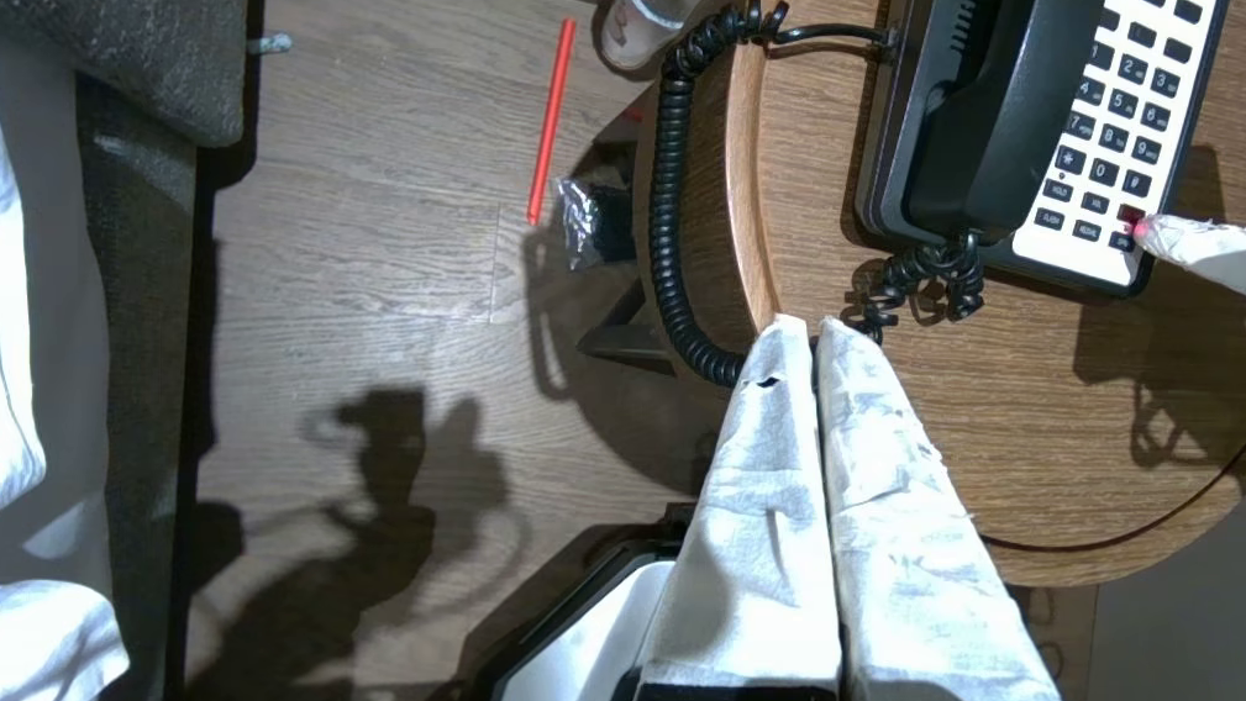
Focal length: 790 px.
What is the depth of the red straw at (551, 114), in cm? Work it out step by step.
Real span ≈ 23.9 cm
Edges: (531, 225), (569, 18)
Span in the image = √((569 − 531)² + (225 − 18)²) = 210 px
Distance from the camera = focal length × real span ÷ span in the image = 790 × 23.9 ÷ 210 = 89.9 cm
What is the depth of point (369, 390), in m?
0.821
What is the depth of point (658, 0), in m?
0.752
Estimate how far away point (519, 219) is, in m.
0.877
